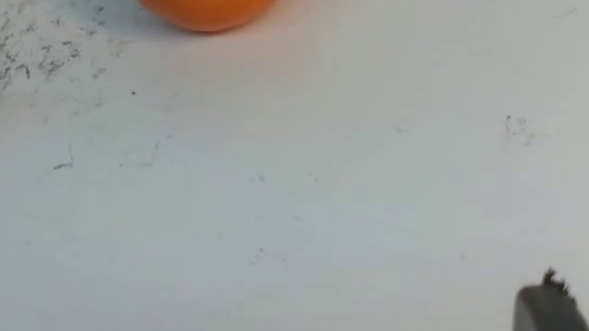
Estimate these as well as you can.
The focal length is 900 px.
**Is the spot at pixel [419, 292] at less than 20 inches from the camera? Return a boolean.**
True

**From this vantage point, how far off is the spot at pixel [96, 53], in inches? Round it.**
15 inches.

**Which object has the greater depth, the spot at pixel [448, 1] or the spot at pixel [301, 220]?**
The spot at pixel [448, 1].

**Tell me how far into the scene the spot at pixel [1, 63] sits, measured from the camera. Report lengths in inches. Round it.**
15 inches.

